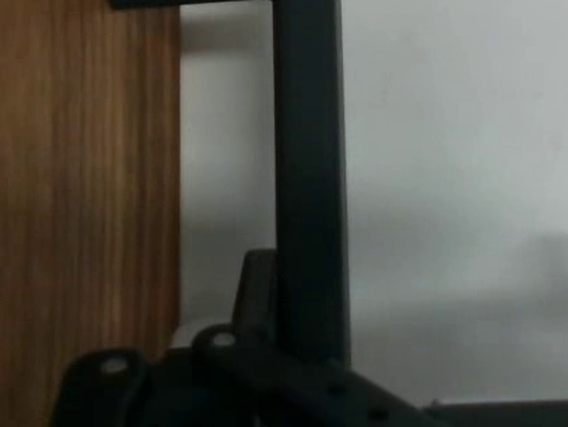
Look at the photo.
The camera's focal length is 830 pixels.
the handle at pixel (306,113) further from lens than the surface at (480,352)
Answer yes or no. No.
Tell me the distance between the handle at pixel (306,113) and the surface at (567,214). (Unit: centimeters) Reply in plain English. The direct distance between the handle at pixel (306,113) and the surface at (567,214) works out to 9 cm.
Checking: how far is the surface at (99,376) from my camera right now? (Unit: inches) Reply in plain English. From the viewpoint of this photo, the surface at (99,376) is 5 in away.
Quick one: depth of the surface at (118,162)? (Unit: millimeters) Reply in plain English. Relative to the camera, the surface at (118,162) sits at a depth of 207 mm.
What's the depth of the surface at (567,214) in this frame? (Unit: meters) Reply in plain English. In this image, the depth of the surface at (567,214) is roughly 0.23 m.
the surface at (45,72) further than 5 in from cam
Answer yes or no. Yes.
